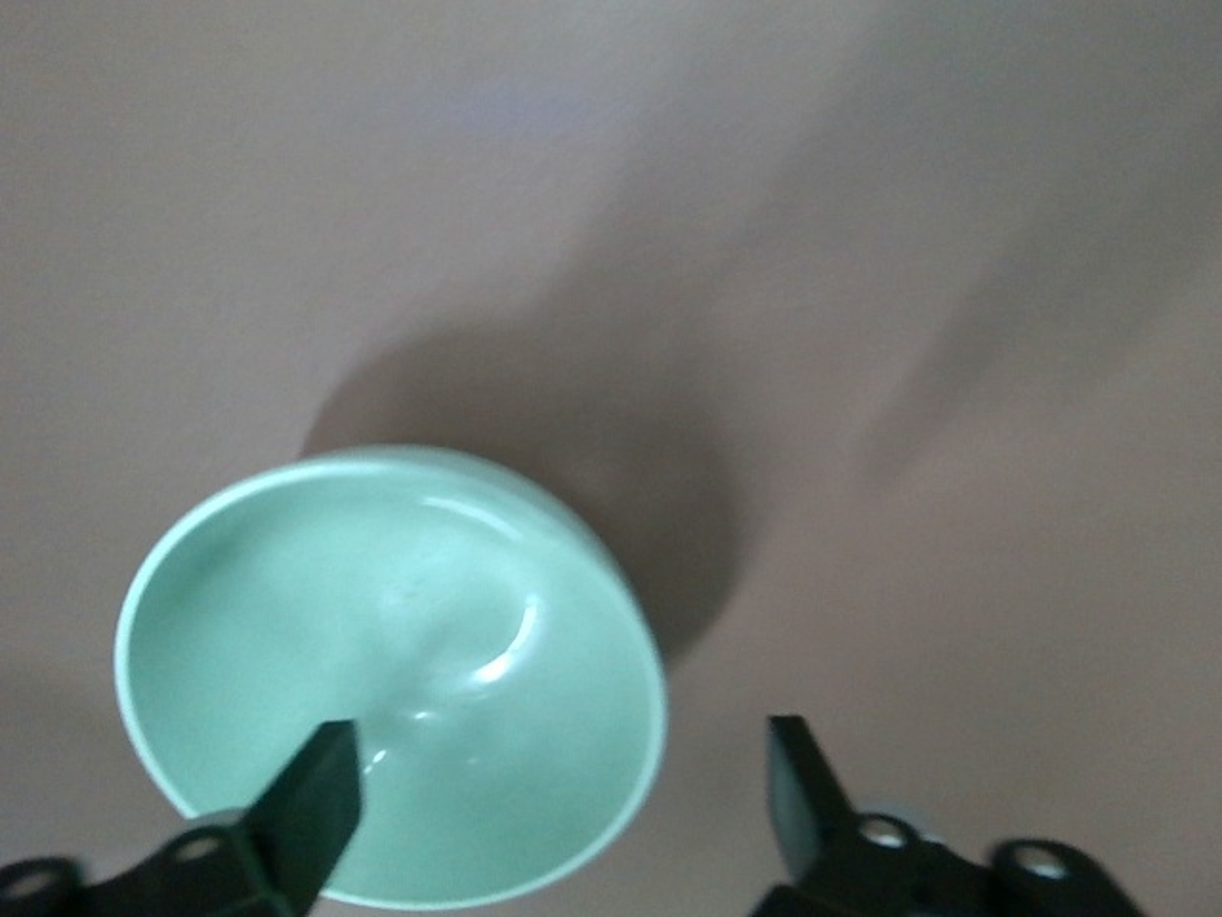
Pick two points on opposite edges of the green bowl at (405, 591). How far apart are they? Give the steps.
Real span ≈ 12.7 cm
Edge pixels: (142, 760), (638, 607)
Span in the image = √((638 - 142)² + (760 - 607)²) = 519 px
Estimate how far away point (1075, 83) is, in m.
0.180
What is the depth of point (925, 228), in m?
0.192
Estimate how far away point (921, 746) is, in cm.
24.9
